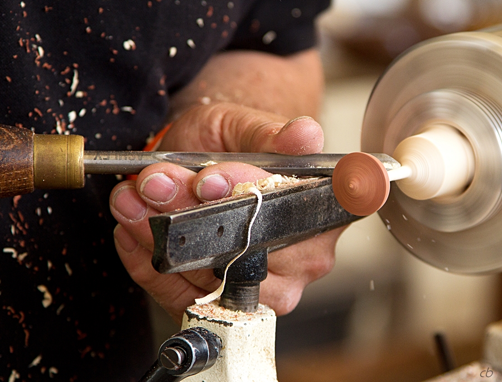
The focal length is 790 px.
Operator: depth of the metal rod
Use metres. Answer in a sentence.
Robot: From the lens, the metal rod is about 0.411 m away.
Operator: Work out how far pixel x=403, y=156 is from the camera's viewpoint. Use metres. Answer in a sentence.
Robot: The estimated depth of pixel x=403, y=156 from the camera is 0.420 m.
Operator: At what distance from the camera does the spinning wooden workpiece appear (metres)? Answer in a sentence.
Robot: The photo places the spinning wooden workpiece at a depth of 0.415 m.
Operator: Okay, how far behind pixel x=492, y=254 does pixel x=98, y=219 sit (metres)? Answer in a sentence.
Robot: Compared with pixel x=492, y=254, pixel x=98, y=219 is farther from the lens by 0.083 m.
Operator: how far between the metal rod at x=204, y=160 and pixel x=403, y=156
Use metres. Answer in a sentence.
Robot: The distance from the metal rod at x=204, y=160 to pixel x=403, y=156 is 0.106 m.
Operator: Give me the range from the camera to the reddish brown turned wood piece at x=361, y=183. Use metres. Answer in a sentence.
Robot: The depth of the reddish brown turned wood piece at x=361, y=183 is 0.373 m.
